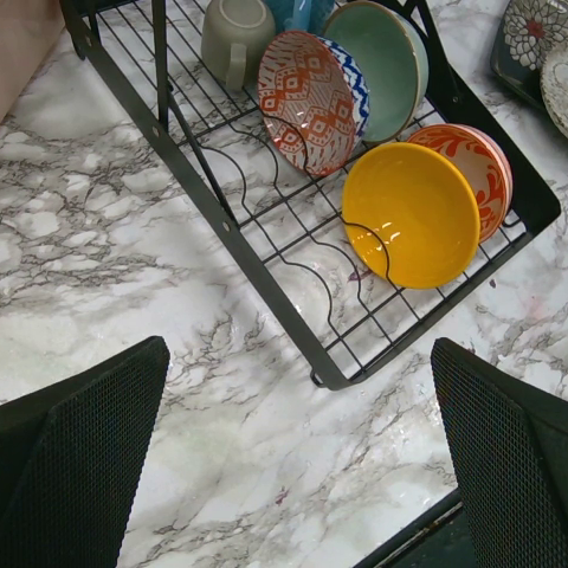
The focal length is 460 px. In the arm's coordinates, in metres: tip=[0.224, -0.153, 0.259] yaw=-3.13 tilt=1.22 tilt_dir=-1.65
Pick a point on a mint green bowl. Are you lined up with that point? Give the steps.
Mint green bowl: pixel (385, 46)
Going straight down, the gripper lands at: (233, 410)
Error right in the picture ~ 0.100 m
Error up in the picture ~ 0.295 m
Picture right, in the arm's axes = (cos(yaw), sin(yaw)) = (cos(-3.13), sin(-3.13)) = (-1.000, -0.012)
Picture up, in the arm's axes = (-sin(yaw), cos(yaw)) = (0.012, -1.000)
Move = error right * picture right + error up * picture up = 0.100 * (-1.000, -0.012) + 0.295 * (0.012, -1.000) = (-0.096, -0.296) m
Goal = tip + move = (0.224, -0.153) + (-0.096, -0.296) = (0.128, -0.449) m
Length of the move = sqrt((-0.096)**2 + (-0.296)**2) = 0.311 m
Lined up (within 0.02 m)? 0.311 >= 0.02, so no
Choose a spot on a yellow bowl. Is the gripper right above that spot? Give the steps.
Yellow bowl: pixel (406, 194)
Going straight down, the gripper lands at: (233, 410)
Error right in the picture ~ 0.125 m
Error up in the picture ~ 0.171 m
Picture right, in the arm's axes = (cos(yaw), sin(yaw)) = (cos(-3.13), sin(-3.13)) = (-1.000, -0.012)
Picture up, in the arm's axes = (-sin(yaw), cos(yaw)) = (0.012, -1.000)
Move = error right * picture right + error up * picture up = 0.125 * (-1.000, -0.012) + 0.171 * (0.012, -1.000) = (-0.123, -0.173) m
Goal = tip + move = (0.224, -0.153) + (-0.123, -0.173) = (0.101, -0.326) m
Length of the move = sqrt((-0.123)**2 + (-0.173)**2) = 0.212 m
Lined up (within 0.02 m)? 0.212 >= 0.02, so no
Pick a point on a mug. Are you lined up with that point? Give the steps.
Mug: pixel (238, 26)
Going straight down, the gripper lands at: (233, 410)
Error right in the picture ~ -0.022 m
Error up in the picture ~ 0.305 m
Picture right, in the arm's axes = (cos(yaw), sin(yaw)) = (cos(-3.13), sin(-3.13)) = (-1.000, -0.012)
Picture up, in the arm's axes = (-sin(yaw), cos(yaw)) = (0.012, -1.000)
Move = error right * picture right + error up * picture up = -0.022 * (-1.000, -0.012) + 0.305 * (0.012, -1.000) = (0.026, -0.305) m
Goal = tip + move = (0.224, -0.153) + (0.026, -0.305) = (0.250, -0.458) m
Length of the move = sqrt(0.026**2 + (-0.305)**2) = 0.306 m
Lined up (within 0.02 m)? 0.306 >= 0.02, so no
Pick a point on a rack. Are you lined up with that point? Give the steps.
Rack: pixel (275, 215)
Going straight down, the gripper lands at: (233, 410)
Error right in the picture ~ 0.026 m
Error up in the picture ~ 0.175 m
Picture right, in the arm's axes = (cos(yaw), sin(yaw)) = (cos(-3.13), sin(-3.13)) = (-1.000, -0.012)
Picture up, in the arm's axes = (-sin(yaw), cos(yaw)) = (0.012, -1.000)
Move = error right * picture right + error up * picture up = 0.026 * (-1.000, -0.012) + 0.175 * (0.012, -1.000) = (-0.024, -0.175) m
Goal = tip + move = (0.224, -0.153) + (-0.024, -0.175) = (0.200, -0.328) m
Length of the move = sqrt((-0.024)**2 + (-0.175)**2) = 0.177 m
Lined up (within 0.02 m)? 0.177 >= 0.02, so no
